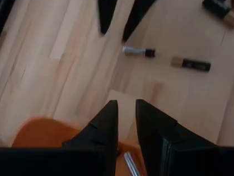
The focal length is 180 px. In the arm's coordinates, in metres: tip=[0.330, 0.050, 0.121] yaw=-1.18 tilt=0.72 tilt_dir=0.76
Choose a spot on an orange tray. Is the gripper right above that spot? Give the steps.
Orange tray: pixel (48, 134)
Going straight down, the gripper lands at: (147, 121)
Error right in the image ≈ -0.110 m
Error up in the image ≈ -0.015 m
Image right, in the arm's axes = (cos(yaw), sin(yaw)) = (cos(-1.18), sin(-1.18)) = (0.381, -0.925)
Image up, in the arm's axes = (-sin(yaw), cos(yaw)) = (0.925, 0.381)
Move = error right * image right + error up * image up = -0.110 * (0.381, -0.925) + (-0.015) * (0.925, 0.381) = (-0.056, 0.096) m
New position = tip + move = (0.330, 0.050) + (-0.056, 0.096) = (0.274, 0.146) m
Length of the move = sqrt((-0.056)^2 + 0.096^2) = 0.111 m
Lined up (within 0.02 m)? 0.111 >= 0.02, so no
